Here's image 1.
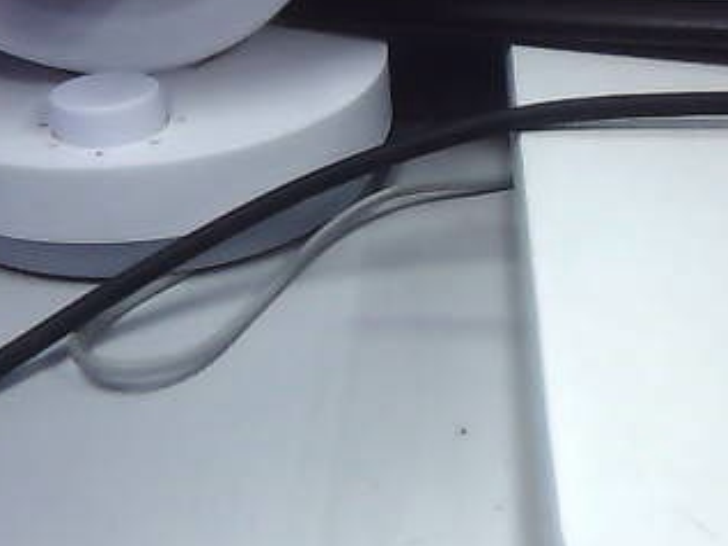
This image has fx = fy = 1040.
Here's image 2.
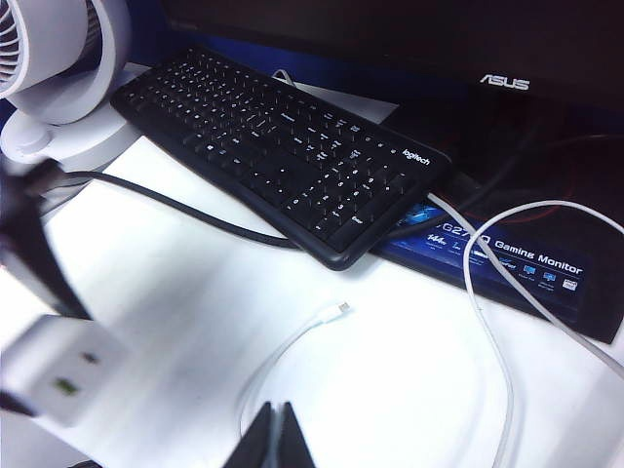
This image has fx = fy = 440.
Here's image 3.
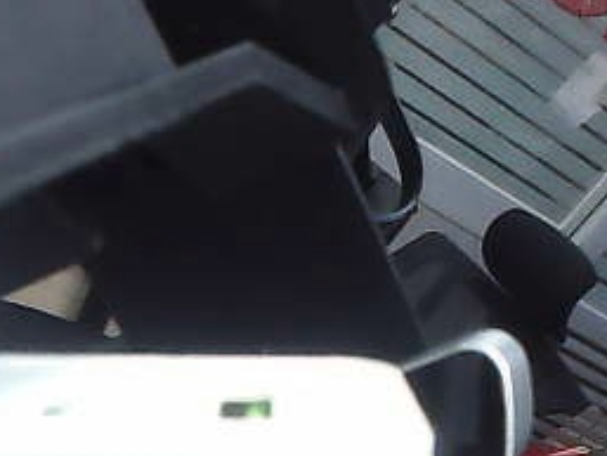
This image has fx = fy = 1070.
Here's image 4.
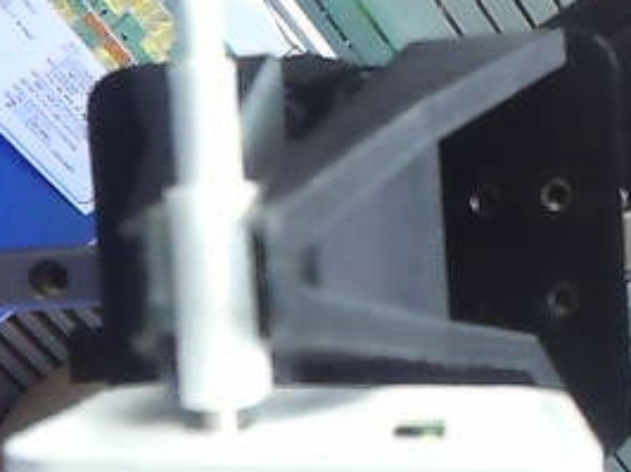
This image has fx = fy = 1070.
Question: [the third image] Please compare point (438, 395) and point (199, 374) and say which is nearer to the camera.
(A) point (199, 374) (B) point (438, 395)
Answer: A

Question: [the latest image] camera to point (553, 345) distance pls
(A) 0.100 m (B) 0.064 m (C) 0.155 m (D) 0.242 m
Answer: C

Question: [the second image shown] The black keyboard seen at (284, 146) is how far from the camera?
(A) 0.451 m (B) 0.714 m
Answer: A

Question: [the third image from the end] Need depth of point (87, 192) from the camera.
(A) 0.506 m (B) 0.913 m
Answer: A

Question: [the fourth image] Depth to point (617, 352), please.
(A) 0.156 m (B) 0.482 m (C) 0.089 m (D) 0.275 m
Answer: A

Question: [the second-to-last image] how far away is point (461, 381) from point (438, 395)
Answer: 0.004 m

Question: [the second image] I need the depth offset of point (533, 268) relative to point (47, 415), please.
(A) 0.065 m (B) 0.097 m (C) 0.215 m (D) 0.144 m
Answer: D

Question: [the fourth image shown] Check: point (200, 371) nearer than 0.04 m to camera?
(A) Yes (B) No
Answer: B

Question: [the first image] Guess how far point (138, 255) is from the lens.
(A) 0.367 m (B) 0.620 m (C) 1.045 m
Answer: A

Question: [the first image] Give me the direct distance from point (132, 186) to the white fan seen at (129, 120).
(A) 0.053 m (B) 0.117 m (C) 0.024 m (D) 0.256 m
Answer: C

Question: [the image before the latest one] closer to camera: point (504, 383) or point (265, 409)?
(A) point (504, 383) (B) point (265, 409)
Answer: B

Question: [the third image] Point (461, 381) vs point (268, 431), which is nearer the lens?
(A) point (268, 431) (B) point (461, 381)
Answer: A

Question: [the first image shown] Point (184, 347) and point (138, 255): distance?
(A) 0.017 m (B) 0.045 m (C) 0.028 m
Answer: B

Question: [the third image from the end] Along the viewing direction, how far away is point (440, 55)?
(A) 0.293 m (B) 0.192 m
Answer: A

